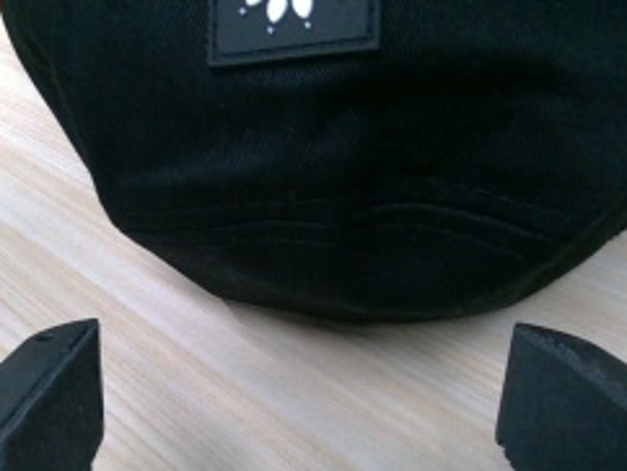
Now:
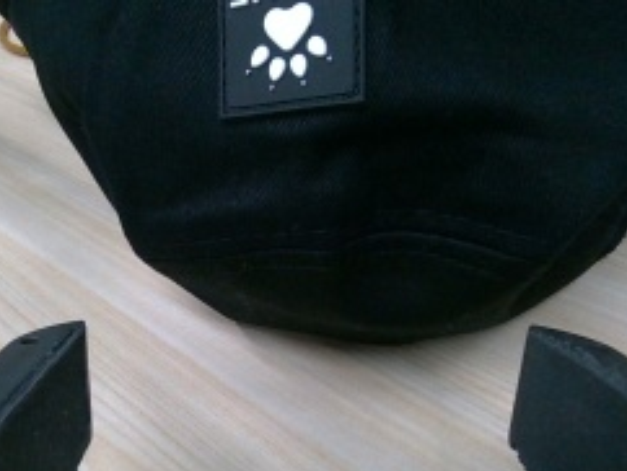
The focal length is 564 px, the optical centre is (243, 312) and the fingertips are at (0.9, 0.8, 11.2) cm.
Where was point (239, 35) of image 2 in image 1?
out of view
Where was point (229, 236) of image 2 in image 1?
[217, 205]
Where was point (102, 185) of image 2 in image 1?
[75, 144]
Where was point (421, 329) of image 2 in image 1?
[427, 312]
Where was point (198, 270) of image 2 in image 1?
[182, 242]
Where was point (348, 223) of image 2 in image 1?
[352, 193]
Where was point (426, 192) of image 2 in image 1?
[442, 159]
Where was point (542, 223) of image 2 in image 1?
[572, 197]
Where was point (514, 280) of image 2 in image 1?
[533, 260]
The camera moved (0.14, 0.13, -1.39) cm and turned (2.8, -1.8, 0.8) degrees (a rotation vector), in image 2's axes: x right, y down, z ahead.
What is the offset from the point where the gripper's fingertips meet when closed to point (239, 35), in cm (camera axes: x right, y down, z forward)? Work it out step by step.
Match in image 1: out of view, so can't triangulate
Estimated depth ≈ 11.3 cm
Right of the camera = (x - centre x) · depth / focal length = (239 - 243) · 11.3 / 564 = -0.1 cm
Down from the camera = (y - centre y) · depth / focal length = (35 - 312) · 11.3 / 564 = -5.5 cm
Offset = (right, down, depth) - fingertips = (-0.1, -5.5, 11.3) - (0.9, 0.8, 11.2) = (-1.0, -6.3, 0.1) cm
Between the fingers? no
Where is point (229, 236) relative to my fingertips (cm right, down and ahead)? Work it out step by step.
Match in image 1: (217, 205)
Lens distortion: small
Without the rotation = (217, 205) rotated by (-2.8, 1.8, -0.8) degrees = (234, 234)
Parallax in x = 234 - 229 = 5 px, too small to triangulate
Estimated depth ≈ 13.1 cm
Right of the camera = (x - centre x) · depth / focal length = (229 - 243) · 13.1 / 564 = -0.3 cm
Down from the camera = (y - centre y) · depth / focal length = (236 - 312) · 13.1 / 564 = -1.8 cm
Offset = (right, down, depth) - fingertips = (-0.3, -1.8, 13.1) - (0.9, 0.8, 11.2) = (-1.2, -2.6, 1.9) cm
Between the fingers? no
